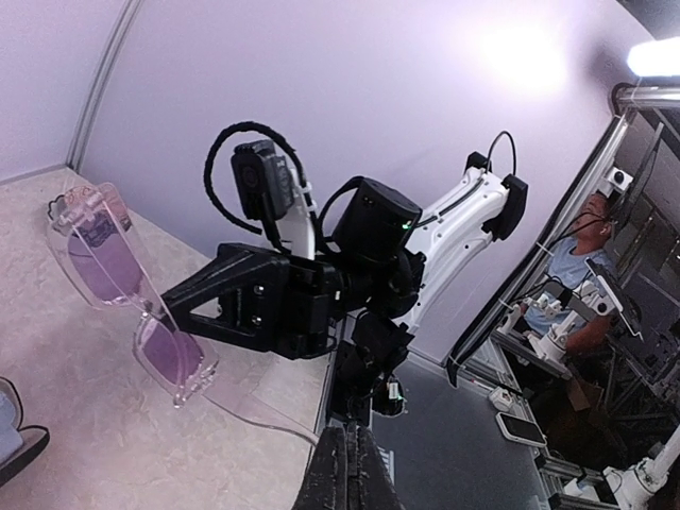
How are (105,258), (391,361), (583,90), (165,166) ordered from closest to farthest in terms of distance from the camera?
1. (105,258)
2. (391,361)
3. (583,90)
4. (165,166)

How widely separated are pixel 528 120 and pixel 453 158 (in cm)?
17.5

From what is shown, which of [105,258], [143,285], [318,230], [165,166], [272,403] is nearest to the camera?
[105,258]

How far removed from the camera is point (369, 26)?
607 mm

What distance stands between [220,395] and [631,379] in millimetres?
3754

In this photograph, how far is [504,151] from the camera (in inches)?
26.10

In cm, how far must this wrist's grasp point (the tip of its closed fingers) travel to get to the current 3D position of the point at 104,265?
13.8

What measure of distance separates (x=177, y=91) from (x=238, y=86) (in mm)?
139

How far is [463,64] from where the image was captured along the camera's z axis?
0.614 metres

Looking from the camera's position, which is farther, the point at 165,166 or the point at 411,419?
the point at 165,166

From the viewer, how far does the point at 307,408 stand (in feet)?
1.688

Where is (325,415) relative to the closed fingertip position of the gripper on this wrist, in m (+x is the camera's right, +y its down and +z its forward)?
(-0.025, 0.186, 0.427)

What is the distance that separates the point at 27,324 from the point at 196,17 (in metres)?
0.643

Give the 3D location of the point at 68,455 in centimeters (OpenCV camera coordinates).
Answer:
(-26.7, 19.5, 26.2)

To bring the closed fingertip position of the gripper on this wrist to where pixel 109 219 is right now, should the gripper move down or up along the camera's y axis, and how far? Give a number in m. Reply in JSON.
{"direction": "up", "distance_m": 0.068}

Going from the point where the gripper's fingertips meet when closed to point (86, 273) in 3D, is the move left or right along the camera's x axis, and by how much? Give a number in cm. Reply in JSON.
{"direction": "left", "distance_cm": 12.2}

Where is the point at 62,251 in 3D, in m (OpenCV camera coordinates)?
(-0.128, -0.002, 0.139)

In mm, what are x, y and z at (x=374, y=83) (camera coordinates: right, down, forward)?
(61, -319, 645)

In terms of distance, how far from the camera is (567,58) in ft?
1.901

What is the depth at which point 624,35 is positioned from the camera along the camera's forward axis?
0.537m

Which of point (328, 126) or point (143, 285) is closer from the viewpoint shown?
point (143, 285)

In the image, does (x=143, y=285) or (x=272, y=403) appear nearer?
(x=143, y=285)

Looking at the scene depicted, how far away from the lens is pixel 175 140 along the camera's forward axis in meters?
0.716

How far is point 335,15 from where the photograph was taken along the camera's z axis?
60.5 centimetres

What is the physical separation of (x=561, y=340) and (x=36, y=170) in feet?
5.488

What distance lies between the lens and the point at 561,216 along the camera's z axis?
68.0 centimetres

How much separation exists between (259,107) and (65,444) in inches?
25.13
